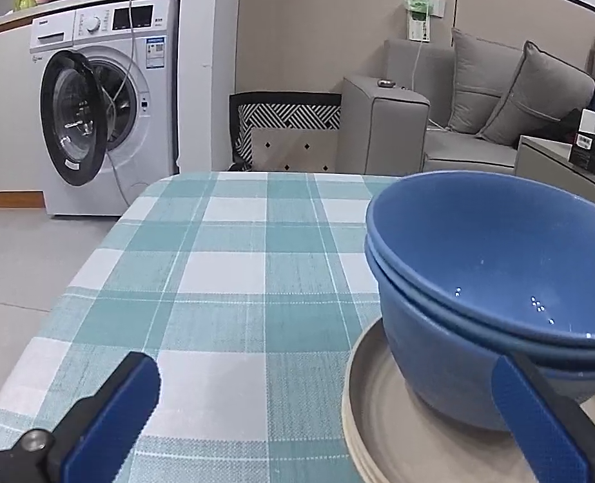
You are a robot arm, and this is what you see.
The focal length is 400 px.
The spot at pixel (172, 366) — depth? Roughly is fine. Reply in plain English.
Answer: The spot at pixel (172, 366) appears at a camera distance of 25 cm.
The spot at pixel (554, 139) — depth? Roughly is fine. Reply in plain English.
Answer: The spot at pixel (554, 139) appears at a camera distance of 128 cm.
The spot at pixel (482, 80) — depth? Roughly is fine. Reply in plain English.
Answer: The spot at pixel (482, 80) appears at a camera distance of 144 cm.
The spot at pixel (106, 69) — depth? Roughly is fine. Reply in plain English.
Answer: The spot at pixel (106, 69) appears at a camera distance of 119 cm.
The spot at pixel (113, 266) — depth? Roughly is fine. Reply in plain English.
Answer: The spot at pixel (113, 266) appears at a camera distance of 36 cm.
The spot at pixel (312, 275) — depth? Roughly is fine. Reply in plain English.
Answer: The spot at pixel (312, 275) appears at a camera distance of 37 cm.
